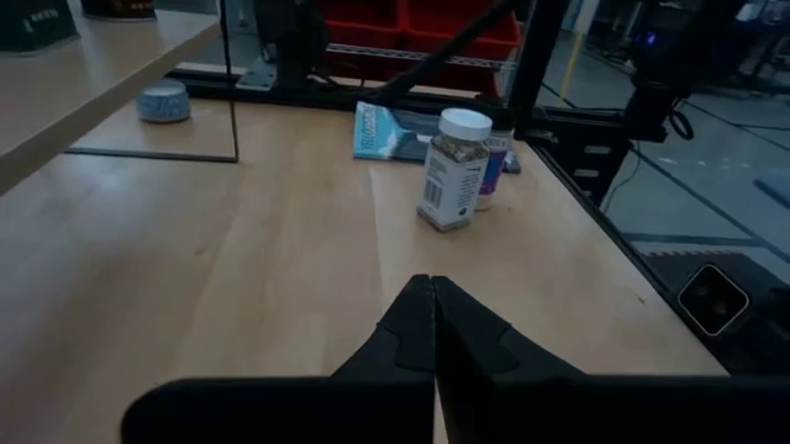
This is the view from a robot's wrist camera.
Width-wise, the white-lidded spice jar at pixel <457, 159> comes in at 5.4 centimetres.
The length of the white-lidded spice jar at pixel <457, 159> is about 11.1 centimetres.
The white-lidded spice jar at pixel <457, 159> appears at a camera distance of 34.3 centimetres.
